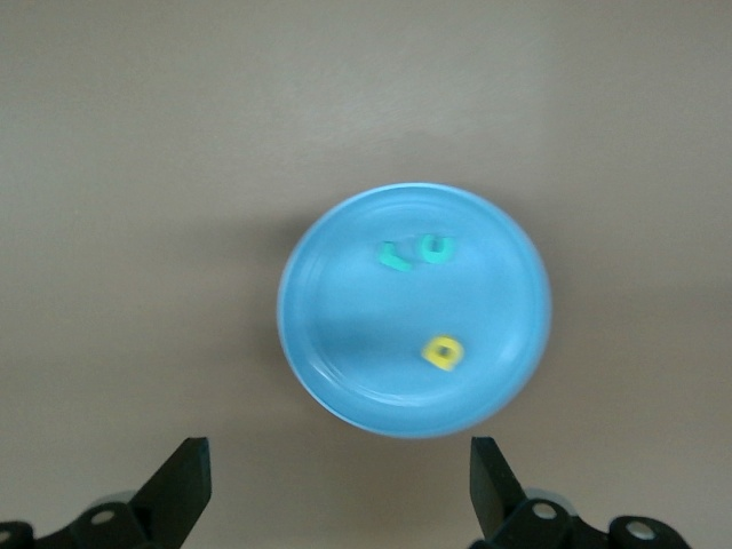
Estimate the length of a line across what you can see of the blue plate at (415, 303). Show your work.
True size ≈ 19.7 cm
Edges: (414, 183), (414, 436)
Size in pixels = 436 - 183 = 253 px
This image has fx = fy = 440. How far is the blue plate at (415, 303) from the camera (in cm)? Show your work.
Distance = focal length * true size / size in pixels = 440 * 19.7 / 253 = 34.3 cm
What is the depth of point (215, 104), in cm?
31.6
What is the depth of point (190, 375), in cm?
36.6
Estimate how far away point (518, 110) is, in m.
0.320
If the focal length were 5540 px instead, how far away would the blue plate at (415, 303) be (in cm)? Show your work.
Distance = focal length * true size / size in pixels = 5540 * 19.7 / 253 = 431.4 cm
